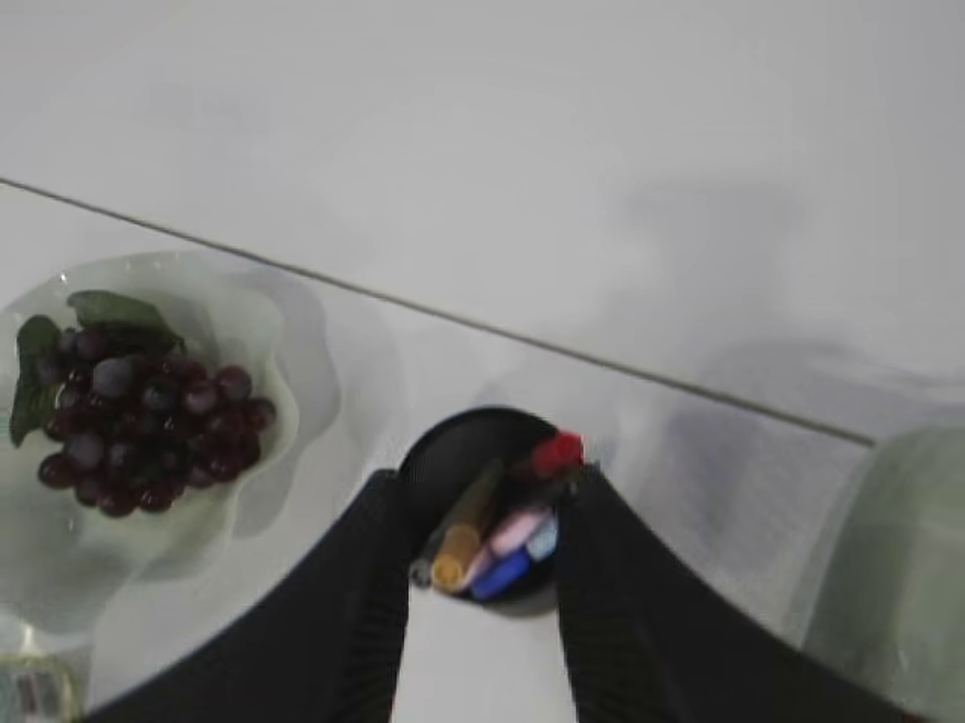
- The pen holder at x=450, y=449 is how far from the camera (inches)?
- 12.6 inches
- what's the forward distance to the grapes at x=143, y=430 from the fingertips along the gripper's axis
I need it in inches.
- 8.7 inches
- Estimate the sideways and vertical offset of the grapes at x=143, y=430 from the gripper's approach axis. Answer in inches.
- Left by 6.4 inches / down by 4.8 inches
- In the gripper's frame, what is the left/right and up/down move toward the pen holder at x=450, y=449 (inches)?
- Left by 0.4 inches / down by 4.1 inches
